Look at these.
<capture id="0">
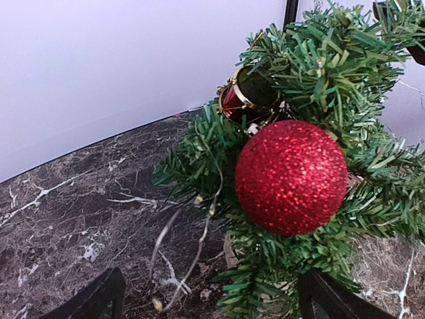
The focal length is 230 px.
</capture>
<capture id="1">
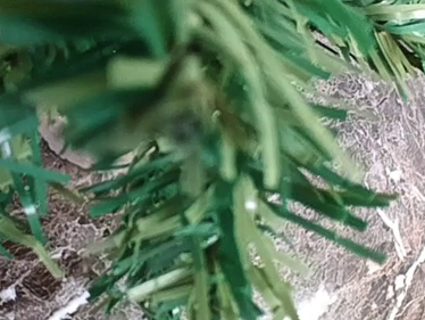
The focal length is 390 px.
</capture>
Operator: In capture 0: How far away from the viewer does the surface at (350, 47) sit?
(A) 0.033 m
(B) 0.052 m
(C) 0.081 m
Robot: C
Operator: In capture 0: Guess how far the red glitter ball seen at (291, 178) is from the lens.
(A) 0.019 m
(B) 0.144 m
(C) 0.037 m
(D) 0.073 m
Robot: D
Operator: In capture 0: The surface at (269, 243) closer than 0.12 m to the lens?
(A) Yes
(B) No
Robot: A
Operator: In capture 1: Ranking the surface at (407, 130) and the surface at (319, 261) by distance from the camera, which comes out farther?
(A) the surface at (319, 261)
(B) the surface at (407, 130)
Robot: B
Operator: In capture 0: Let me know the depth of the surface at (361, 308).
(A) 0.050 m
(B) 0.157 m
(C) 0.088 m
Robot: A
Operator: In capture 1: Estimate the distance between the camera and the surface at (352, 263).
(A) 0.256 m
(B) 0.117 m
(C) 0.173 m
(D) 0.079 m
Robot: A
